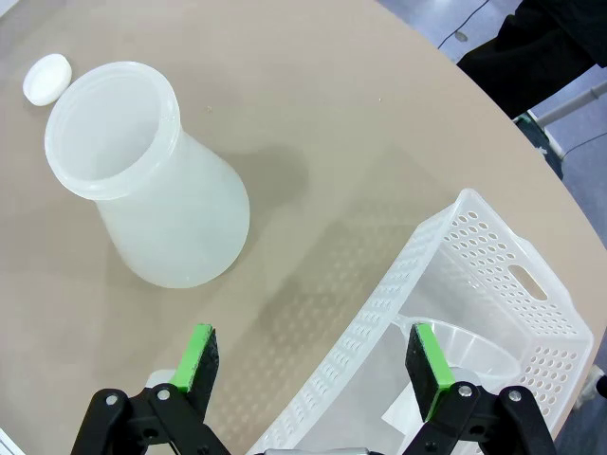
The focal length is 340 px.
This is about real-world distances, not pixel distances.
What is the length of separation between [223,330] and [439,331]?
18.3cm

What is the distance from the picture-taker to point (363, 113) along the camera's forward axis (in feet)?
0.959

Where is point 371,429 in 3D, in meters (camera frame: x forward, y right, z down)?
(0.255, 0.056, 0.167)

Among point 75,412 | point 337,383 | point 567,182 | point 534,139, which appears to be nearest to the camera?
point 337,383

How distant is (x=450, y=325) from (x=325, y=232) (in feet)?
0.462

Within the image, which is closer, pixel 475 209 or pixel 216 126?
pixel 475 209

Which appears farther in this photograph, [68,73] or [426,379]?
[68,73]

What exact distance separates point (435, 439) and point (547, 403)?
0.872 ft

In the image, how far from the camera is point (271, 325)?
0.832 ft

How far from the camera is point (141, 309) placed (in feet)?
0.776

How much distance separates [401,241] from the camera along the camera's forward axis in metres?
0.282

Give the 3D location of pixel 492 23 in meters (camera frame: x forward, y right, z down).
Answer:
(1.552, 1.117, -1.254)

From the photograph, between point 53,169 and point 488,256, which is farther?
point 488,256

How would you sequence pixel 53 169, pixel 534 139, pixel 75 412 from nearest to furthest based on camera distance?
pixel 53 169, pixel 75 412, pixel 534 139

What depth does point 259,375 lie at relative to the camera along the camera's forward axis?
9.69 inches

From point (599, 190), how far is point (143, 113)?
91.95 inches

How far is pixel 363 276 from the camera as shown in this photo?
272mm

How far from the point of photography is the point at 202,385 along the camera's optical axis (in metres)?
0.107

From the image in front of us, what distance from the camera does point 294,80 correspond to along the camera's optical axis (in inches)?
11.18

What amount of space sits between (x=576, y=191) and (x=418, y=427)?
1.869 metres

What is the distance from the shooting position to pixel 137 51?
26.1cm

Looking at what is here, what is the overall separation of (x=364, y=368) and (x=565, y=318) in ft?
0.623

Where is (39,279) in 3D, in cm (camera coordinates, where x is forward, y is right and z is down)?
(22.1, -22.0, 3.8)
